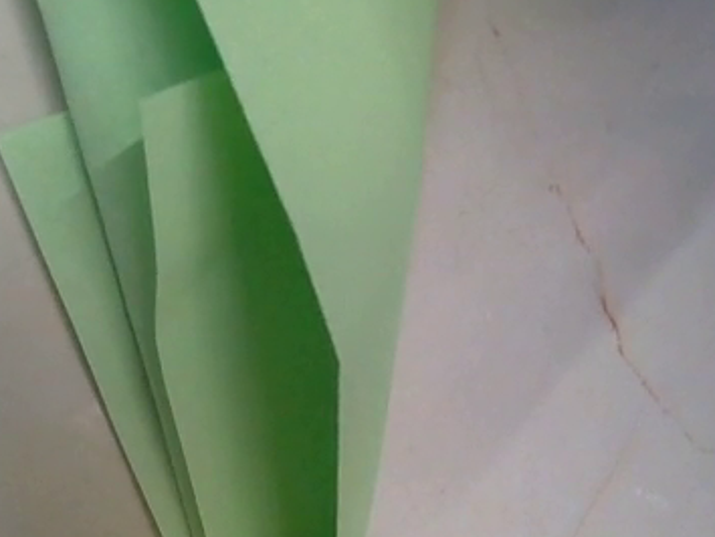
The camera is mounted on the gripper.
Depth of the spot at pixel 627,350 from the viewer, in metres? 0.135
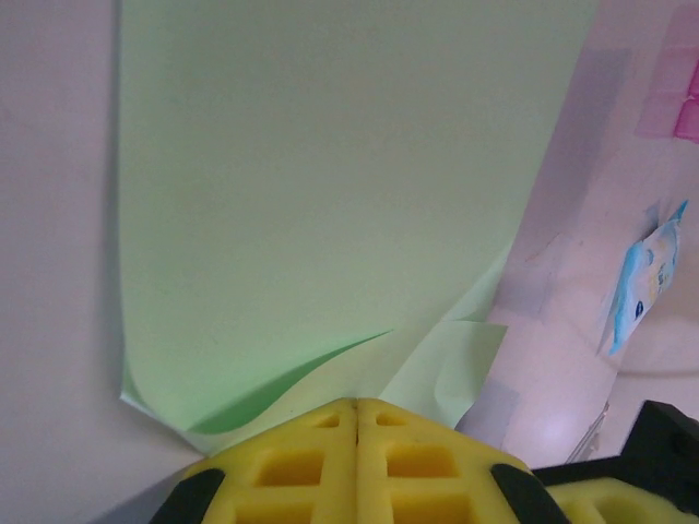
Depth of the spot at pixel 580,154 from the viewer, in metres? 0.161
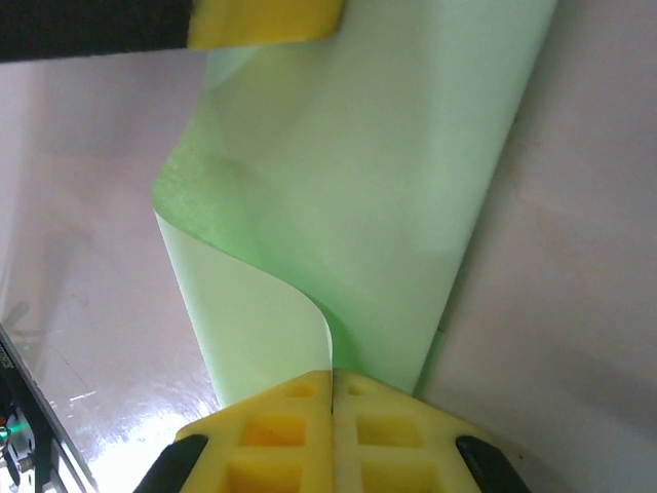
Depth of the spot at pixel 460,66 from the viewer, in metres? 0.074
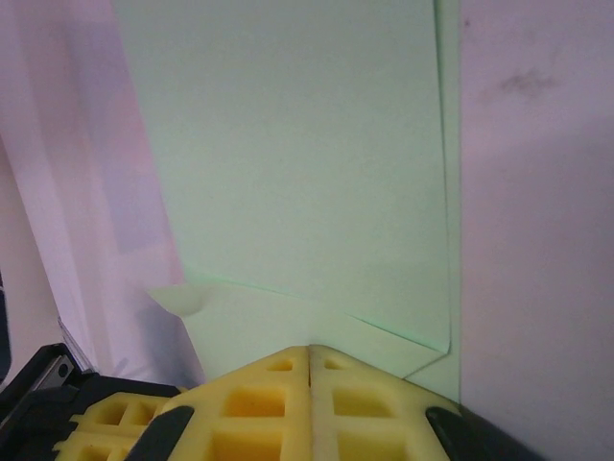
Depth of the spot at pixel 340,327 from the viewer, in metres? 0.086
